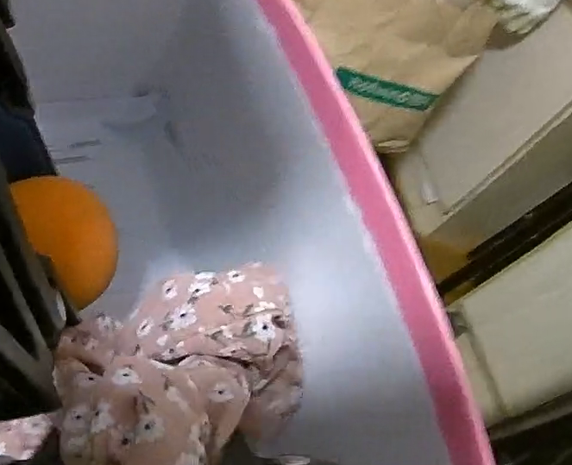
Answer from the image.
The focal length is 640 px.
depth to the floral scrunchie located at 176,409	11 centimeters
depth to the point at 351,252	16 centimeters
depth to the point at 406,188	130 centimeters
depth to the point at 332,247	17 centimeters
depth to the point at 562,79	96 centimeters
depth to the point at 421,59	93 centimeters
